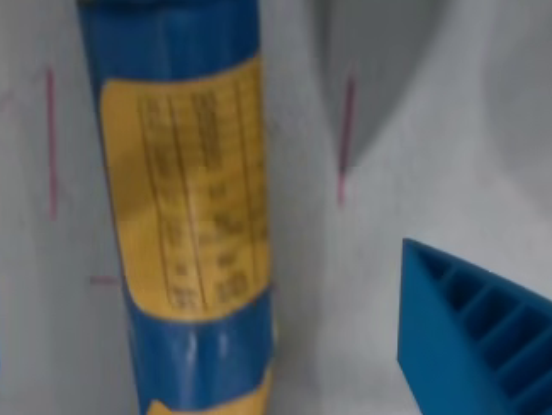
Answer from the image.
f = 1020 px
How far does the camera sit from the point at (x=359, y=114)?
about 22.9cm
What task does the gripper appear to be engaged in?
It appears to be positioned near a labelled cylindrical item, possibly to pick it up.
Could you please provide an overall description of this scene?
A blue cylindrical item with a yellow printed label lies on a pale, whitish surface marked with several thin reddish lines. A blue ribbed piece, which appears to be part of a gripper, enters from the lower right. Soft grey shadows fall across the surface near the top.
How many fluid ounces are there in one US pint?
16 US fluid ounces.
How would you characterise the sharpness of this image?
Rather blurry, with illegible small print.
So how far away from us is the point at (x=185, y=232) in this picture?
about 19.8cm
